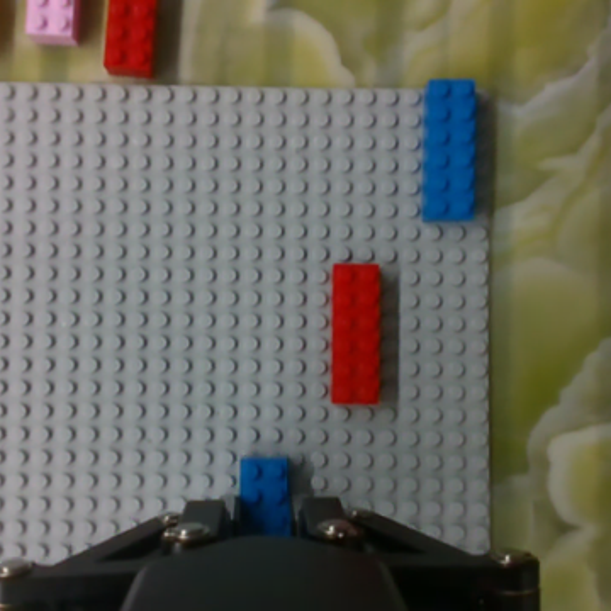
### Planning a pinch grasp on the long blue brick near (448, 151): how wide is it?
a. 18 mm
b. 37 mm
a. 18 mm

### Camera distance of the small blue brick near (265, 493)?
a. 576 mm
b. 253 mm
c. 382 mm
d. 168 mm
b. 253 mm

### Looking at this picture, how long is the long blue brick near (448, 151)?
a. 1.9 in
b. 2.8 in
a. 1.9 in

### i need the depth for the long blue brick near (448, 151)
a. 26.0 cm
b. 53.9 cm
a. 26.0 cm

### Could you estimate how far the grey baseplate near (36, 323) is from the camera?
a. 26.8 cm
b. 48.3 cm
a. 26.8 cm

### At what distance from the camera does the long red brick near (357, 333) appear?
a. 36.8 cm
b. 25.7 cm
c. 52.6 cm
b. 25.7 cm

